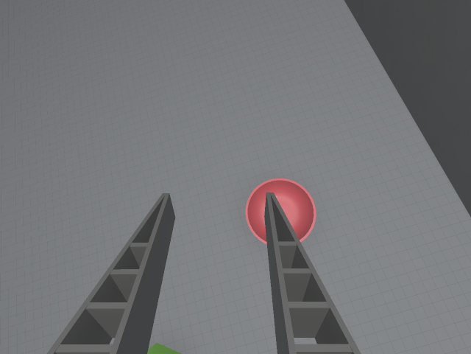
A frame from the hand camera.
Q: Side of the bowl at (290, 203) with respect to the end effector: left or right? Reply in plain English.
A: Measured against the claw, the bowl lies right.
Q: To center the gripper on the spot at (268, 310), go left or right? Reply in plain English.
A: Compared with the jaws, the spot at (268, 310) is off to the right.
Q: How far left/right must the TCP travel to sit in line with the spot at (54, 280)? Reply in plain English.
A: To be in line with the spot at (54, 280), the fingertips should slide 0.264 metres to the left.
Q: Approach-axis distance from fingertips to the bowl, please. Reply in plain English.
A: The approach-axis offset between the TCP and the bowl is 0.175 metres.
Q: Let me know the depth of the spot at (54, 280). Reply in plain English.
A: Along the camera's viewing axis, the spot at (54, 280) is 0.390 metres out.
